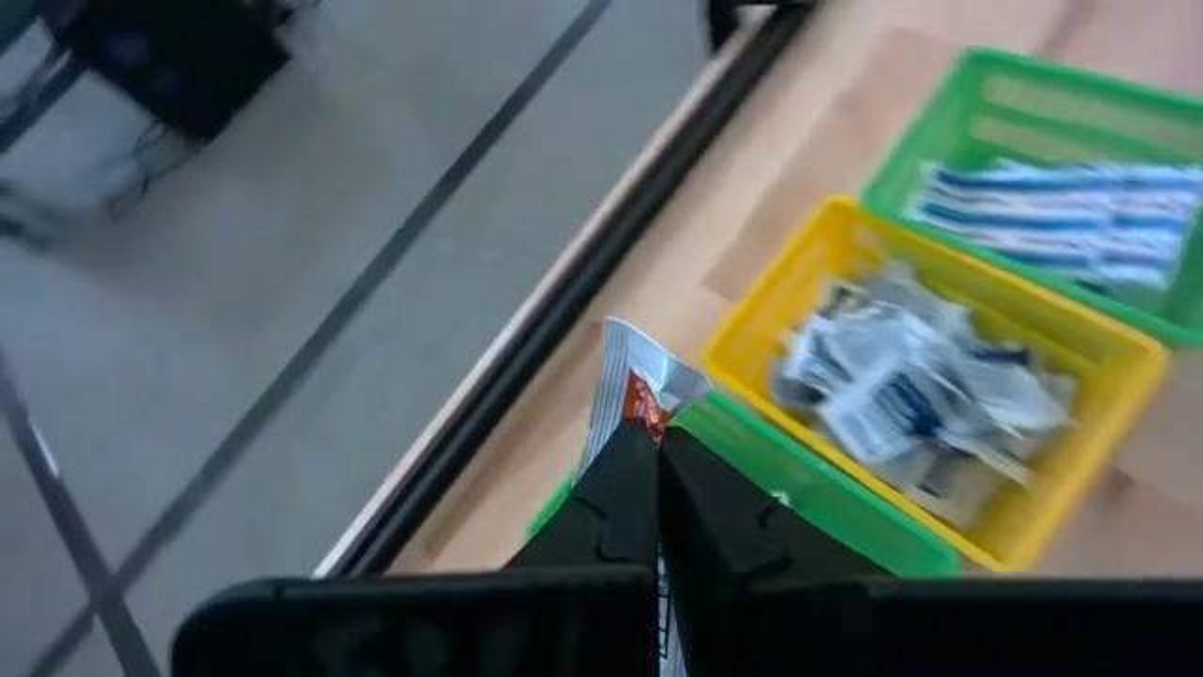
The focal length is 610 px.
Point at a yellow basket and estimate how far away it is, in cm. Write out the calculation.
Position in the image: (1087, 346)
Edge pixels: (855, 477), (1000, 269)
Size in the image = sqrt((1000 - 855)**2 + (477 - 269)**2) = 254 px
Physical size ~ 11.3 cm
Distance = focal length * physical size / size in the image = 610 * 11.3 / 254 = 27.1 cm
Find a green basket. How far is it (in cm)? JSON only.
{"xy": [1025, 110], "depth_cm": 31.5}
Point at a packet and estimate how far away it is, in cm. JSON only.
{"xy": [649, 384], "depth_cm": 10.5}
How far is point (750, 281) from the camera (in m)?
0.363
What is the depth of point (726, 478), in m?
0.082
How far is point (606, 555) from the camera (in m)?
0.061
